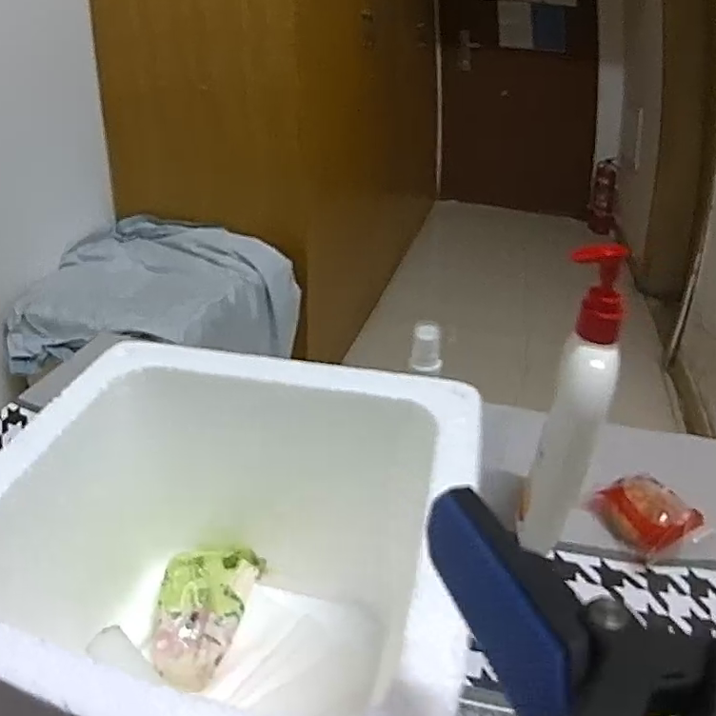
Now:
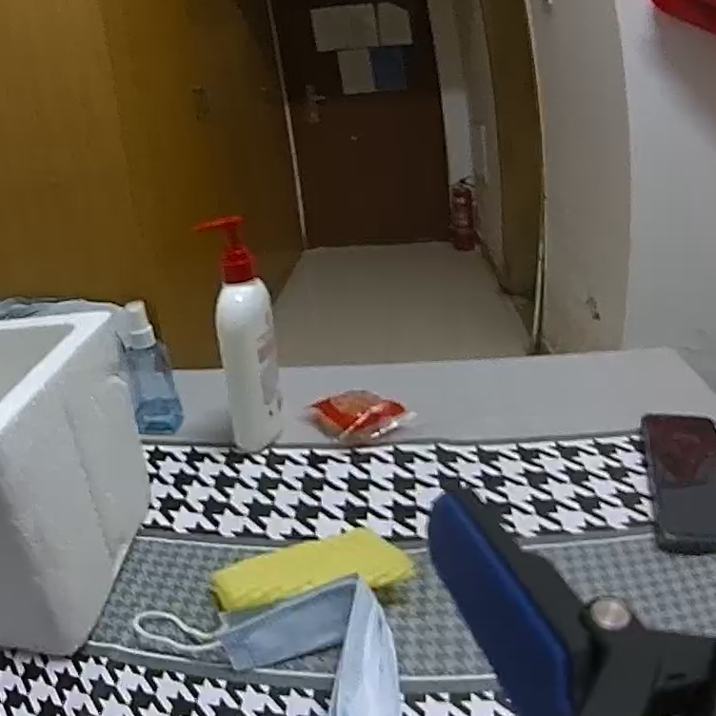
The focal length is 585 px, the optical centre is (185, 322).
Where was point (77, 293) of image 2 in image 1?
[218, 219]
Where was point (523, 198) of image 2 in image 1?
[675, 196]
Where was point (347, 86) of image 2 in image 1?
[503, 38]
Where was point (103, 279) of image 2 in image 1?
[249, 205]
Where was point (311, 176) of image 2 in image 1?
[454, 125]
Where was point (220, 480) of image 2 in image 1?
hidden
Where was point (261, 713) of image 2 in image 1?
out of view
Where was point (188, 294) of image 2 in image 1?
[339, 236]
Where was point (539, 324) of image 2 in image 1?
[679, 338]
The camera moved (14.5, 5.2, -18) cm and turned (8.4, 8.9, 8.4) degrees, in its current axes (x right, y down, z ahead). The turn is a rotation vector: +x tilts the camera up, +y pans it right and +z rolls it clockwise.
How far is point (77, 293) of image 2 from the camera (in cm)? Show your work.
In image 1: (218, 219)
Lens distortion: small
With the camera's turn undone = (218, 219) rotated by (-8.4, -8.9, -8.4) degrees = (118, 308)
Disparity in x = 118 - 77 = 41 px
Pixels from centre = 118 - 185 = -67 px
Depth = (focal length · move right - pixels from centre · move ahead) / disparity = (585 · 14.5 - (-67) · (-18)) / 41 = (8482.5 - 1206) / 41 = 7276.5 / 41 = 177.5 cm
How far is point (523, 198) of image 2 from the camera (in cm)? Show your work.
In image 1: (675, 196)
Lens distortion: too large to triangulate
Estimated depth ≈ 244.2 cm
